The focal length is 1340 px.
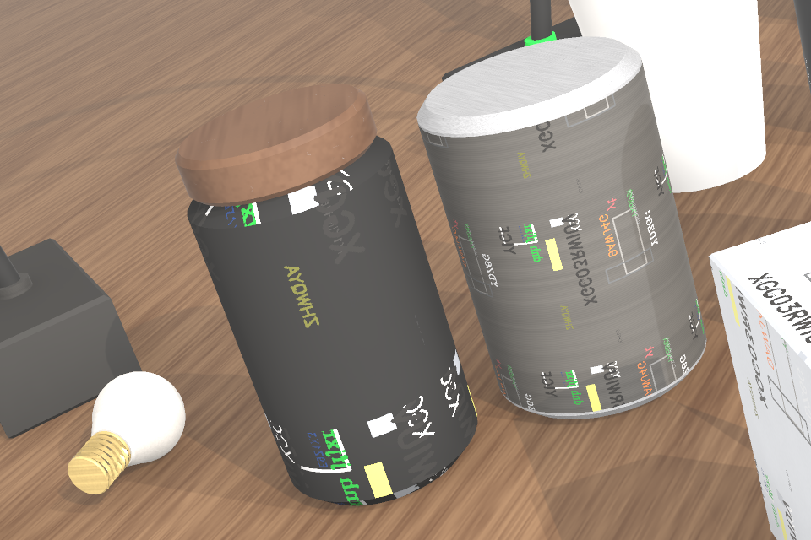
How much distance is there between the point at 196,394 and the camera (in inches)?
21.52

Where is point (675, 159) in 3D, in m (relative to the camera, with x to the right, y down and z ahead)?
(0.116, -0.048, 0.577)

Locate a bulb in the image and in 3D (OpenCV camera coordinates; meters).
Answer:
[127, 429], at (-0.100, 0.058, 0.482)

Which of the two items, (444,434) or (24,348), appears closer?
(444,434)

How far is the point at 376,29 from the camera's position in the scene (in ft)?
3.414

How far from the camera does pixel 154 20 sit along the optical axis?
1.374m

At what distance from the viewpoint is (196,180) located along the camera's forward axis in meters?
0.395

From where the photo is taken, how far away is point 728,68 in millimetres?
556

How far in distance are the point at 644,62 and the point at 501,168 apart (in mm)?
176

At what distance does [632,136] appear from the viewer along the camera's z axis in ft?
1.340

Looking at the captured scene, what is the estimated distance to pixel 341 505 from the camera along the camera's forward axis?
438 millimetres

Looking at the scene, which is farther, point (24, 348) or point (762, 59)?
point (762, 59)

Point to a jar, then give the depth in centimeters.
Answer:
[329,293], 39.7 centimeters

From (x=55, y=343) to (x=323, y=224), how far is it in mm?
212

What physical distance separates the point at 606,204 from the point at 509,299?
1.77 inches

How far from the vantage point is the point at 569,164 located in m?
0.401

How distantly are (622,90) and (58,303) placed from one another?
0.917 feet

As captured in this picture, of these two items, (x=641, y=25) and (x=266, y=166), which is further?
(x=641, y=25)

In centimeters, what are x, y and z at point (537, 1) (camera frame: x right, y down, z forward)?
(6.7, -13.6, 67.4)
